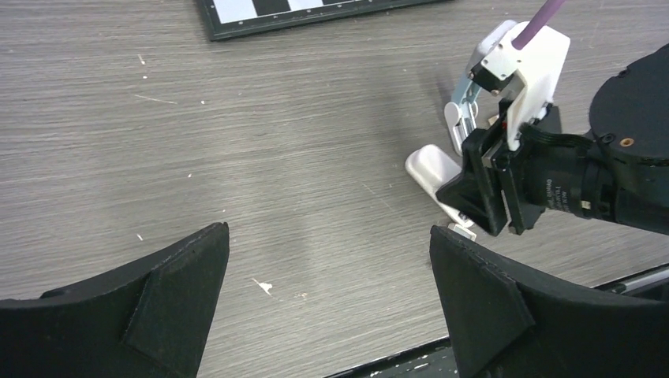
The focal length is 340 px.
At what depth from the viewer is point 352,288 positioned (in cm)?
34.8

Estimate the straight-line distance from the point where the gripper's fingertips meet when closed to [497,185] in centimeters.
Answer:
17.2

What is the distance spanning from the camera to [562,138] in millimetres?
233

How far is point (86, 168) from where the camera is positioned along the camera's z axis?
0.30 meters

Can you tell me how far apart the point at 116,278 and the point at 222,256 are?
0.182 feet

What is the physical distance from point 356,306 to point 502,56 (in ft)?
0.85

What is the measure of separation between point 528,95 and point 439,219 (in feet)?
0.61

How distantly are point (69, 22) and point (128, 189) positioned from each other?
0.16 metres

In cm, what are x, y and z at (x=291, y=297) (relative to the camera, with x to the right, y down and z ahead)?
(-4.2, 10.3, 33.2)

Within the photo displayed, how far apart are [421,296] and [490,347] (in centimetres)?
28.9

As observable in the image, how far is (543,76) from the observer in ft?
0.72

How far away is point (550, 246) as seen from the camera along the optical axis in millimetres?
420

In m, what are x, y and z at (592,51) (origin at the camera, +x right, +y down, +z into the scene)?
(0.362, -0.197, 0.473)

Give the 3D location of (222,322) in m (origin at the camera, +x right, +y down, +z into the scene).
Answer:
(-0.103, 0.121, 0.313)

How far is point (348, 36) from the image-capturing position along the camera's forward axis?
0.38 metres

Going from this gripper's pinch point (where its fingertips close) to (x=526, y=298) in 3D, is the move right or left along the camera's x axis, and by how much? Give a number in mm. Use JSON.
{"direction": "right", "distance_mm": 45}

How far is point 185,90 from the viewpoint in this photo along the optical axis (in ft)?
1.07

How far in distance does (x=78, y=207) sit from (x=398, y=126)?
31.8 cm

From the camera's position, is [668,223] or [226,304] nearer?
[668,223]

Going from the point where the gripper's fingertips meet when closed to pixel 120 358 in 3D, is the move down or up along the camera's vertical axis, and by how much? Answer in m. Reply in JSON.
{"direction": "down", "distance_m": 0.019}

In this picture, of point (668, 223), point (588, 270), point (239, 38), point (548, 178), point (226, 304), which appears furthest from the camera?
point (588, 270)

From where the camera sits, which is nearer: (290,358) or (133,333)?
(133,333)

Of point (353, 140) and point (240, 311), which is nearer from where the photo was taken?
point (240, 311)

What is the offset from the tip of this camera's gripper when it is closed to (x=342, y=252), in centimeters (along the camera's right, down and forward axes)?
(1.1, 4.5, 20.0)

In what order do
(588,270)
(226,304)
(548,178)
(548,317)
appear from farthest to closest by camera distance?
(588,270)
(226,304)
(548,178)
(548,317)

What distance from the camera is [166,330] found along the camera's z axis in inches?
3.72

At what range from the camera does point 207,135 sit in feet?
1.07
